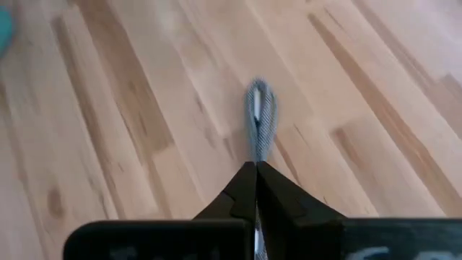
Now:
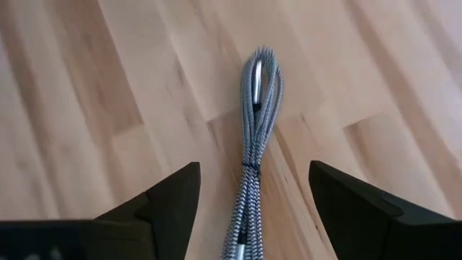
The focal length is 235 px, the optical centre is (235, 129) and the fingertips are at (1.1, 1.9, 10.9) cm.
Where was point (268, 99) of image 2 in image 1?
[267, 115]
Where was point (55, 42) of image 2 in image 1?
[109, 87]
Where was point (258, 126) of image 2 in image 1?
[261, 136]
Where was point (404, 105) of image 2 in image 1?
[378, 109]
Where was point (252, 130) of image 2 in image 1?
[257, 139]
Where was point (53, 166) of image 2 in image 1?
[112, 180]
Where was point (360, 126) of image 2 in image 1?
[344, 129]
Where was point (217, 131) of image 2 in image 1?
[231, 145]
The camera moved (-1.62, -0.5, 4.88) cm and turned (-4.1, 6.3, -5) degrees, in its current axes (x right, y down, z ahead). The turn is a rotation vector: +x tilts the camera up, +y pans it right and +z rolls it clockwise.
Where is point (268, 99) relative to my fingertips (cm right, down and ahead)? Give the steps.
Same point in image 1: (267, 115)
Lens distortion: small
Without the rotation = (267, 115) rotated by (4.1, -6.3, 5) degrees = (243, 100)
Disparity in x = 243 - 268 = -25 px
Pixels from centre = 243 - 235 = 8 px
Depth = (focal length * move right - pixels from centre * move ahead) / disparity = (235 * (-1.62) - 8 * 4.88) / (-25) = (-380.7 - 39.04) / (-25) = -419.74 / (-25) = 16.8 cm
Right of the camera = (x - centre x) * depth / focal length = (268 - 235) * 16.8 / 235 = 2.4 cm
Down from the camera = (y - centre y) * depth / focal length = (99 - 129) * 16.8 / 235 = -2.1 cm
From the fingertips = (right, down, depth) - fingertips = (2.4, -2.1, 16.8) - (1.1, 1.9, 10.9) = (1.3, -4.0, 5.9) cm
Would closing now pinch that exact spot? no
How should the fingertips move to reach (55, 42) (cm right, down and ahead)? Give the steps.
Same point in image 1: (109, 87)
Lens distortion: small
Without the rotation = (109, 87) rotated by (4.1, -6.3, 5) degrees = (76, 53)
Disparity in x = 76 - 55 = 21 px
Pixels from centre = 76 - 235 = -159 px
Depth = (focal length * move right - pixels from centre * move ahead) / disparity = (235 * (-1.62) - (-159) * 4.88) / 21 = (-380.7 - (-775.92)) / 21 = 395.22 / 21 = 18.8 cm
Right of the camera: about -14.6 cm
Down from the camera: about -7.1 cm
From the fingertips = (right, down, depth) - fingertips = (-14.6, -7.1, 18.8) - (1.1, 1.9, 10.9) = (-15.7, -9.0, 7.9) cm
Would closing now pinch that exact spot? no
